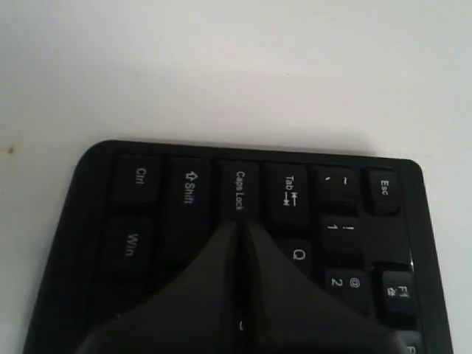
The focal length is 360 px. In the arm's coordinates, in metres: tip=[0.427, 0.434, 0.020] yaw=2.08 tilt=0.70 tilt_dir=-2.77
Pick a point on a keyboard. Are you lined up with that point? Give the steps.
Keyboard: at (184, 188)
Spot straight below the gripper: (229, 268)
Gap right in the image: about -0.020 m
Gap up in the image: about 0.028 m
Image right, in the arm's axes = (cos(yaw), sin(yaw)) = (cos(2.08), sin(2.08)) = (-0.487, 0.873)
Image up, in the arm's axes = (-sin(yaw), cos(yaw)) = (-0.873, -0.487)
Move = gap right * image right + gap up * image up = -0.020 * (-0.487, 0.873) + 0.028 * (-0.873, -0.487) = (-0.015, -0.031) m
Target = tip + move = (0.427, 0.434) + (-0.015, -0.031) = (0.412, 0.403) m
Length of the move = sqrt((-0.015)^2 + (-0.031)^2) = 0.034 m
Lined up (within 0.02 m)? 0.034 >= 0.02, so no
